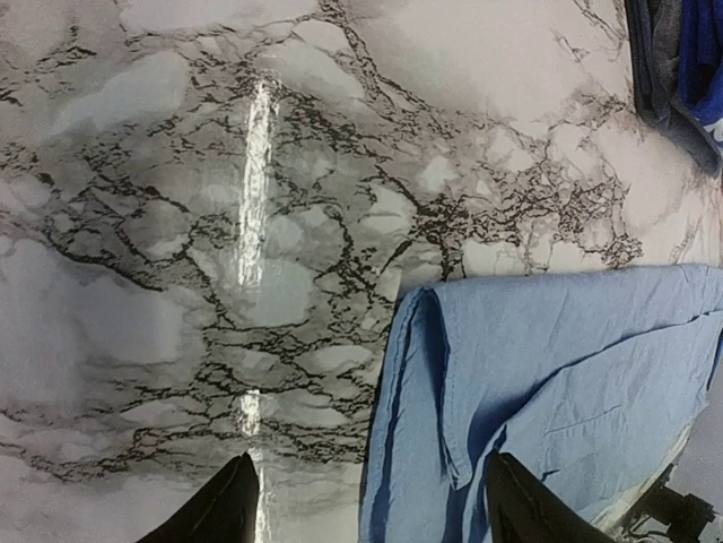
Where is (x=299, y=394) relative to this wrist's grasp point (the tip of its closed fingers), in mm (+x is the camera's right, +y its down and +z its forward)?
(-24, -15, 29)

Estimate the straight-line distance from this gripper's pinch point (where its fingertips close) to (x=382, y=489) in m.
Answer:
0.06

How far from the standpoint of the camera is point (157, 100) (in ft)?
0.28

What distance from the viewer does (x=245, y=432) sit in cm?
11.5

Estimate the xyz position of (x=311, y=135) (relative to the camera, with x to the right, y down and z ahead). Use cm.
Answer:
(-1.7, -4.3, 10.7)

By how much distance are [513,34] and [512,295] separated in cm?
11.7

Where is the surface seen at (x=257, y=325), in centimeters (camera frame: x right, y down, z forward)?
(-3.4, 1.4, 11.1)

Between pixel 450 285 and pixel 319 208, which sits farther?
pixel 450 285

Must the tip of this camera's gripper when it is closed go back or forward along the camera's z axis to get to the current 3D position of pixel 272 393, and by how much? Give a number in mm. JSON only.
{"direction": "forward", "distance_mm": 24}

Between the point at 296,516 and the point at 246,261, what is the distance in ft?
0.34

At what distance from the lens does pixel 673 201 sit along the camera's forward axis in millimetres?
252

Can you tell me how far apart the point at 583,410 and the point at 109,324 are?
0.25 m

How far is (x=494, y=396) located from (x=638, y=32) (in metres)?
0.26

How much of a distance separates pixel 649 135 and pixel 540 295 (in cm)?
17.2

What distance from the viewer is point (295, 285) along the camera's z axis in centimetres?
11.4

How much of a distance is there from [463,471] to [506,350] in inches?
2.34

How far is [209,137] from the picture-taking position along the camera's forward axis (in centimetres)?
9.4

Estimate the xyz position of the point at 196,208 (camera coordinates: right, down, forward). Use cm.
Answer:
(-4.7, -1.9, 9.6)

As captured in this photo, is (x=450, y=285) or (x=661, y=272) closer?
(x=450, y=285)

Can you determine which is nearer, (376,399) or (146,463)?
(146,463)

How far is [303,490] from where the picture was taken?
0.13 meters

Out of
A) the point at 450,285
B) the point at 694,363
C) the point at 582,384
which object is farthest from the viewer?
the point at 694,363

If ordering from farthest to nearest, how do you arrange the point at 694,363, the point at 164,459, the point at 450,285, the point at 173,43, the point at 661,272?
the point at 694,363 → the point at 661,272 → the point at 450,285 → the point at 164,459 → the point at 173,43

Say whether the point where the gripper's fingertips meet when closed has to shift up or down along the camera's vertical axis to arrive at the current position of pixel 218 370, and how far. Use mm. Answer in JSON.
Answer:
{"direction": "up", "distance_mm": 25}

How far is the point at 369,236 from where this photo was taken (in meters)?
0.12

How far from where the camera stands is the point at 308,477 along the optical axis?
130 millimetres

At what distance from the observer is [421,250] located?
134 millimetres
